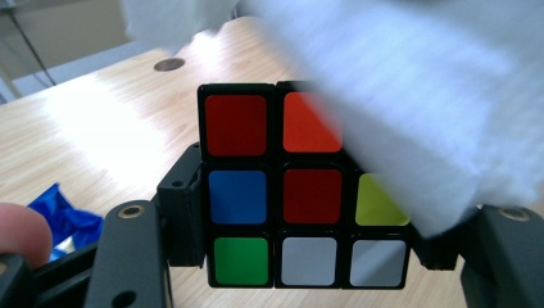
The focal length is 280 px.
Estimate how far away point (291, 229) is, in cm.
7.9
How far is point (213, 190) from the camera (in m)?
0.078
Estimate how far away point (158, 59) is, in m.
0.463
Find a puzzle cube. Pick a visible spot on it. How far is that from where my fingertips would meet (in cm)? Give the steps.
Where the fingertips would meet: pixel (296, 158), depth ≈ 11.2 cm
Puzzle cube: pixel (302, 193), depth ≈ 7.7 cm
Ahead = object depth − fingertip depth = 7.7 − 11.2 = -3.5 cm
Right of the fingertips ≈ -0.1 cm
Down from the fingertips ≈ 0.9 cm
Distance = √(ahead² + right² + down²) = √((-3.5)² + (-0.1)² + 0.9²) = 3.6 cm
